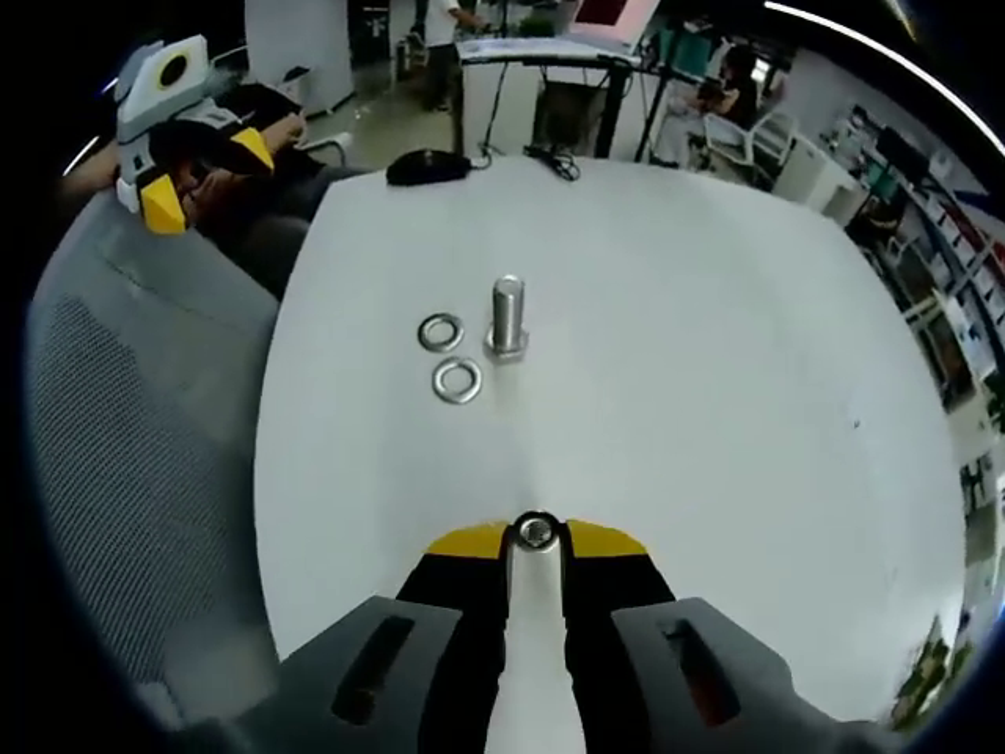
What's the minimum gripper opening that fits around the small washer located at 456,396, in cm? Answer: 3.5 cm
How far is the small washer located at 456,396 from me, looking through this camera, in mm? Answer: 227 mm
